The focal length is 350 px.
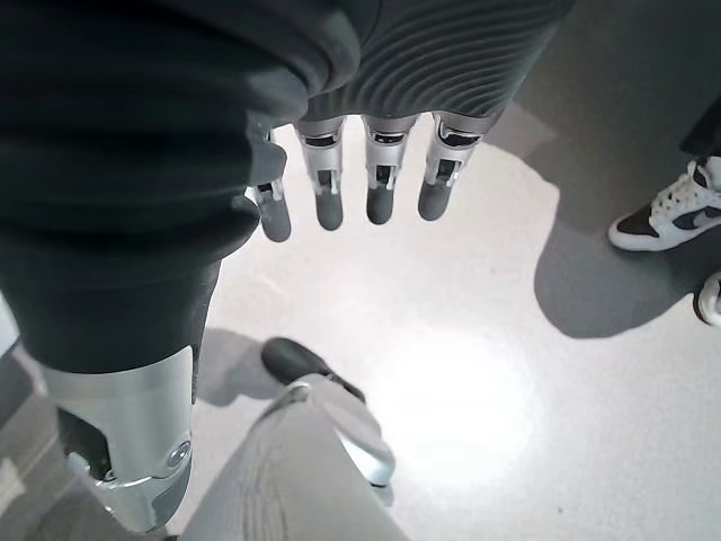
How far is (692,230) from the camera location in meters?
0.491

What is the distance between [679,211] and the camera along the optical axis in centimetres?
48.6

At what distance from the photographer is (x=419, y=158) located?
63.0 cm

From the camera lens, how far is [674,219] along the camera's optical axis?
495mm

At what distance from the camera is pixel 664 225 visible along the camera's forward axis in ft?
1.671

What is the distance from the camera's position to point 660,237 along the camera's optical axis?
52.0 cm

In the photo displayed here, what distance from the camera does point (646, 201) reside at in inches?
23.98

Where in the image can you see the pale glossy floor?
(483,372)

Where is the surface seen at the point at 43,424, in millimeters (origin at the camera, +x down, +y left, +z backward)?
(239, 496, -546)

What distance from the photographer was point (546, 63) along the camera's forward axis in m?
0.673
